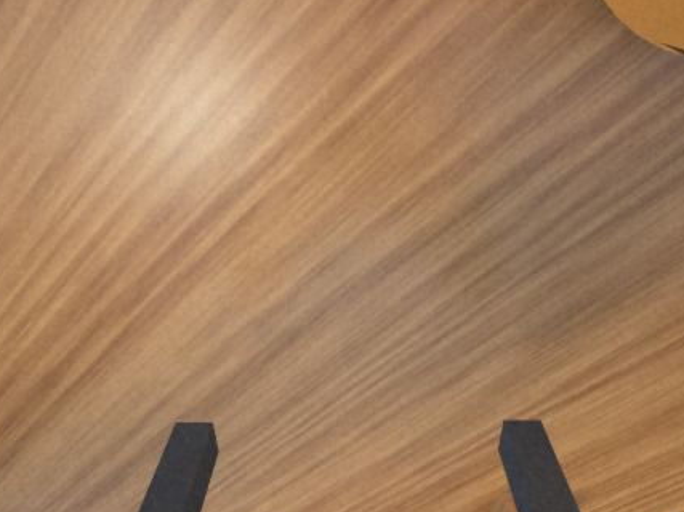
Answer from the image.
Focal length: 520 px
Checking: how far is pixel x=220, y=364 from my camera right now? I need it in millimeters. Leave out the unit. 162
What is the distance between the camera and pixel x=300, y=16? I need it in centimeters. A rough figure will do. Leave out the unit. 11
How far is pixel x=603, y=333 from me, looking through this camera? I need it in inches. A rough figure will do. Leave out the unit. 6
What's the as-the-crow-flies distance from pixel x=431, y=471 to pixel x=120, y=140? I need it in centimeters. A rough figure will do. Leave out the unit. 15
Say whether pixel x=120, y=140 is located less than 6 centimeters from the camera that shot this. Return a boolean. false
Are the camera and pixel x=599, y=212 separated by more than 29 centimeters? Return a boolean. false
